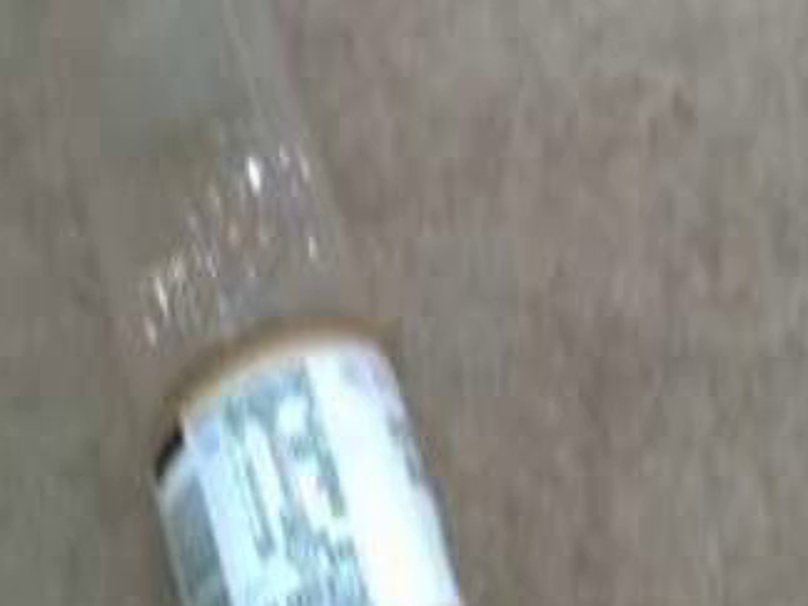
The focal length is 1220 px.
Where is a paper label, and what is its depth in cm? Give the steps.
Position in the image: (293, 495)
Opposite edges: (175, 570), (428, 485)
Apparent span = √((428 - 175)² + (570 - 485)²) = 267 px
Physical span ≈ 5.1 cm
Depth = focal length × physical span / apparent span = 1220 × 5.1 / 267 = 23.3 cm
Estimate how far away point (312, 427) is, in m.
0.235
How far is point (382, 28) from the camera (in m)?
0.339
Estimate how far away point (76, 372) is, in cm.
28.4
